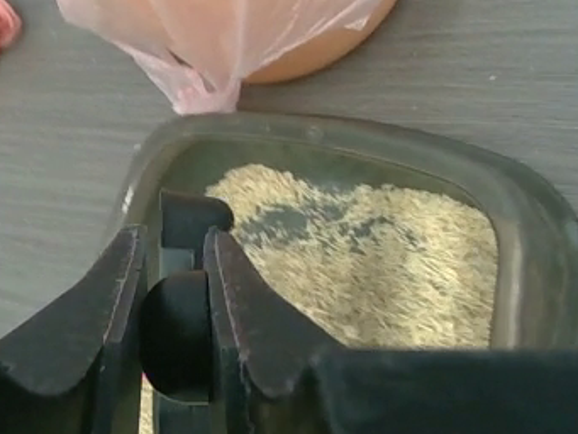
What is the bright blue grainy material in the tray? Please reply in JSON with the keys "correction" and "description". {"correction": "The grainy material is not bright blue; it is pale yellowish-beige.", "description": "loose, grainy material that looks like litter"}
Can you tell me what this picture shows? A dark gripper reaches over a dark, round-cornered tray partly filled with pale, grainy material, with a pinkish see-through plastic bag beside it on a grey surface.
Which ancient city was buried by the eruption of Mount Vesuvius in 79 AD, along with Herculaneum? Pompeii
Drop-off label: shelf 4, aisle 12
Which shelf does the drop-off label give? Shelf 4
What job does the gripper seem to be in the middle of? Probably scooping or tending a litter tray
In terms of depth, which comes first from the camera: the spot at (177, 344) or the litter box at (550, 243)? The spot at (177, 344)
